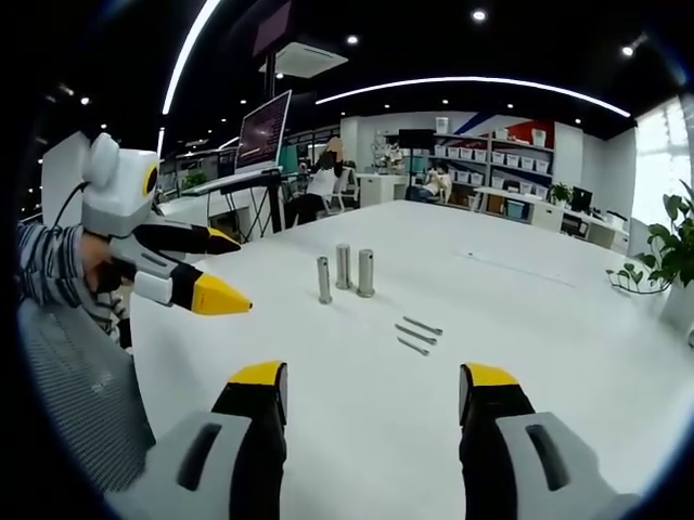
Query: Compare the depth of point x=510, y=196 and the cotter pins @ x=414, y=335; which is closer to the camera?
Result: The cotter pins @ x=414, y=335 is nearer.
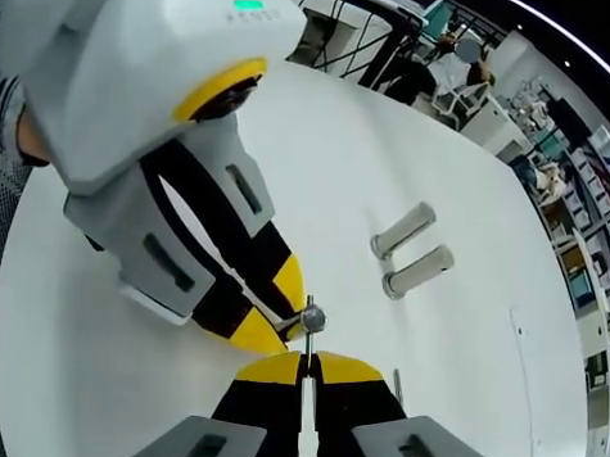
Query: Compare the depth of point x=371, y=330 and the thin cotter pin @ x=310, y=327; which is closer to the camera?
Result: The thin cotter pin @ x=310, y=327 is nearer.
